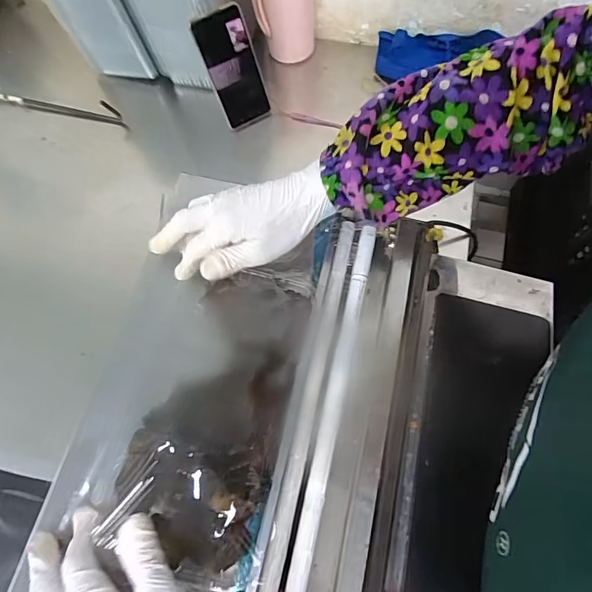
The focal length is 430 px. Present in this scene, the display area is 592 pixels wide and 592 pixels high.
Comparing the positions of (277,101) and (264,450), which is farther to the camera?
(277,101)

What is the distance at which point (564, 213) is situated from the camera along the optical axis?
658 mm

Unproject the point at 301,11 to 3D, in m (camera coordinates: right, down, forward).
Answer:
(0.010, -0.441, 0.636)

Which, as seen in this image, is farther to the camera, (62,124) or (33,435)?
(62,124)

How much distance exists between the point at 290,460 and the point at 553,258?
0.571 meters

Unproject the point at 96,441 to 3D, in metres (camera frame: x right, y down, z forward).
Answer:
(-0.162, 0.118, 0.371)

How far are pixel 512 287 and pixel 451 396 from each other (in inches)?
5.72

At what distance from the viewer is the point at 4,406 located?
1.863ft

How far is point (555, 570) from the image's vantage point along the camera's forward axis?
0.222 m

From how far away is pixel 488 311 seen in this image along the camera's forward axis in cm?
45.8

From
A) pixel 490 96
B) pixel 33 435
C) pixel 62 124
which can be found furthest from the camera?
pixel 62 124

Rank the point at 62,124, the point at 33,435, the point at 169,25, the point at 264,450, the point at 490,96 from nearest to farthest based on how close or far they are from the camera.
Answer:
the point at 490,96, the point at 264,450, the point at 33,435, the point at 169,25, the point at 62,124

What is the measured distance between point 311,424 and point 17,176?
626mm

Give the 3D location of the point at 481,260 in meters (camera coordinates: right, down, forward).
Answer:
(0.555, -0.109, 1.251)

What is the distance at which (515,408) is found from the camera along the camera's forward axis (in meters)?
0.437

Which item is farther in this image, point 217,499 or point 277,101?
point 277,101

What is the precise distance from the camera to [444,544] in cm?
41.0

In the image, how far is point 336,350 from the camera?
1.285 feet

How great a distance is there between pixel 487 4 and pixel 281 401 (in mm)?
628

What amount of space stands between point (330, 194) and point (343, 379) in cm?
16.2

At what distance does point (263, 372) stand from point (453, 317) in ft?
0.721

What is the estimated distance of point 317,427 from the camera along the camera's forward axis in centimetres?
37.2

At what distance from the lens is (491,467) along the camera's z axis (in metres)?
0.434
